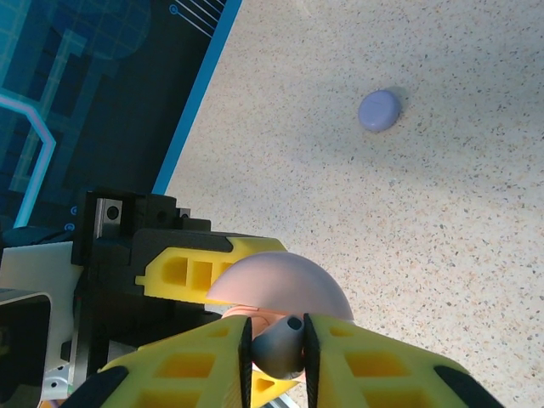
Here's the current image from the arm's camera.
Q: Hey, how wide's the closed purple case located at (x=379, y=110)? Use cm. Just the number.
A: 5
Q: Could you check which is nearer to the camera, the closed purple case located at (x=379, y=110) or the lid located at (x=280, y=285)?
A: lid
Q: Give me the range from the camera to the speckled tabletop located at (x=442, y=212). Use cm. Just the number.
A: 33
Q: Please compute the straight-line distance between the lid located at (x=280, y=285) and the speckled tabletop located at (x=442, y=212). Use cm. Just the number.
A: 28
